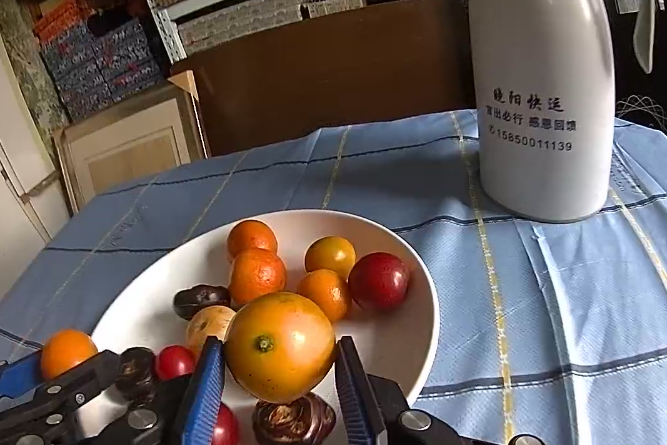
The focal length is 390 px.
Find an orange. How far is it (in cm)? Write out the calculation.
Pixel: (279, 342)
Edges: (237, 380), (322, 312)
Span in the image = sqrt((322 - 237)^2 + (380 - 312)^2) = 109 px
Physical span ≈ 3.4 cm
Depth = focal length * physical span / span in the image = 390 * 3.4 / 109 = 12.2 cm
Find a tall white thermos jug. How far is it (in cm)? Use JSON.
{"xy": [544, 70], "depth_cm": 21.4}
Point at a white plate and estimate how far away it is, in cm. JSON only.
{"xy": [397, 344], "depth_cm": 22.3}
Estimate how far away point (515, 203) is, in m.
0.30
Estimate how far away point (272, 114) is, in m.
1.12
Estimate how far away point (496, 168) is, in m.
0.31
